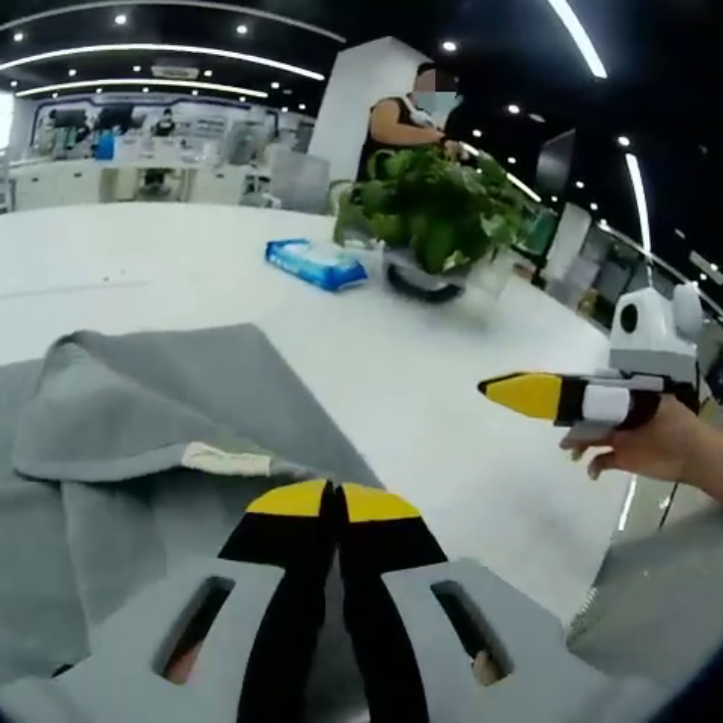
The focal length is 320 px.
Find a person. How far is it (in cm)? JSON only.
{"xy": [405, 113], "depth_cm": 119.3}
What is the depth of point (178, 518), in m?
0.140
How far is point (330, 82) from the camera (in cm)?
292.0
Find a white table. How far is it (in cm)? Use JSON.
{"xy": [134, 255], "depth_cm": 45.8}
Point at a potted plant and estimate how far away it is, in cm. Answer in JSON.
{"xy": [428, 210], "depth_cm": 48.0}
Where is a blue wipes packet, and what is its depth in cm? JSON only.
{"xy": [309, 262], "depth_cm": 51.2}
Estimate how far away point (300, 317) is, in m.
0.418
